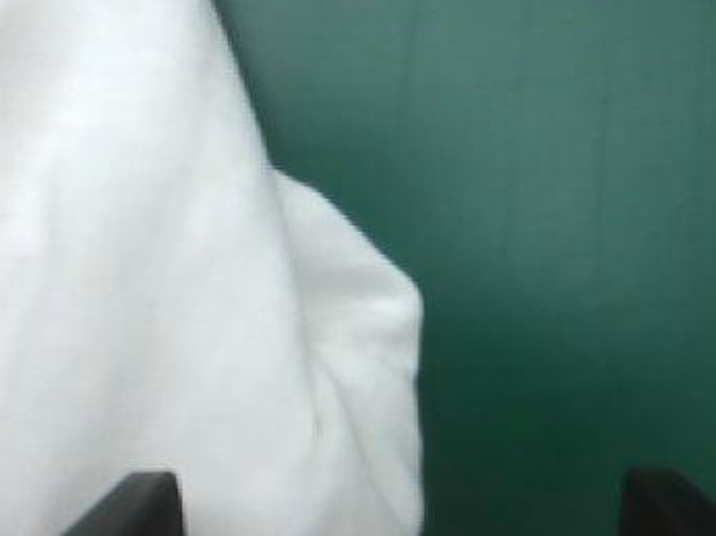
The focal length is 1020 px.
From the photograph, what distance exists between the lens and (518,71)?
0.157m

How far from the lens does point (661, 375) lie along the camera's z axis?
0.162 meters

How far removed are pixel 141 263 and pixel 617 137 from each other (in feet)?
0.246

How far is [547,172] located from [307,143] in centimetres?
3.8

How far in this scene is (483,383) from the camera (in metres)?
0.162

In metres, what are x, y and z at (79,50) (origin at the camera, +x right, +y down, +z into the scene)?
(-0.037, -0.029, 0.138)

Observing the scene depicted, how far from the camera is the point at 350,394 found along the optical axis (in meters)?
0.146

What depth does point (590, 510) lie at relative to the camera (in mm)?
164

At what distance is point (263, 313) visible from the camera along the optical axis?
0.448ft

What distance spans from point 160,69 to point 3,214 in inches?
1.11

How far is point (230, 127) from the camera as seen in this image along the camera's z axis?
0.142 metres

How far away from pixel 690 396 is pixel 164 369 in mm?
83

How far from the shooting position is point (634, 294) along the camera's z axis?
161mm

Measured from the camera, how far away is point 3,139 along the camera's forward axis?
0.456 feet

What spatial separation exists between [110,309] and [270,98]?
4.2 centimetres

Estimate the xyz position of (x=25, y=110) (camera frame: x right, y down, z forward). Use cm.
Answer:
(-4.4, -2.1, 13.9)

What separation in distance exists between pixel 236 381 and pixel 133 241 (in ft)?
0.075

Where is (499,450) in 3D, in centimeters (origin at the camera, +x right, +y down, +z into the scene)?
(2.3, 2.9, 16.3)
